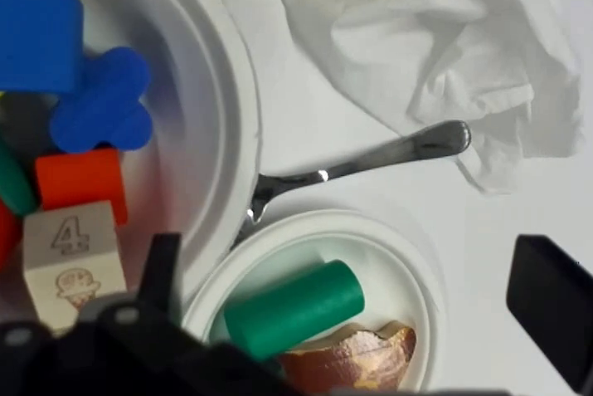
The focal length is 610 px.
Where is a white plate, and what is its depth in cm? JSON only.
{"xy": [349, 222], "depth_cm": 29.4}
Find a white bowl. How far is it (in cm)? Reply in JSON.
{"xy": [238, 112], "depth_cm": 21.8}
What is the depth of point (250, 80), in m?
0.216
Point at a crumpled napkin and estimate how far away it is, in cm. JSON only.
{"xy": [440, 37], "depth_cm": 28.8}
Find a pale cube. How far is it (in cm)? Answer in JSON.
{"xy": [71, 258], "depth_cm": 19.4}
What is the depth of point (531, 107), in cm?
30.8
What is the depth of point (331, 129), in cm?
30.0
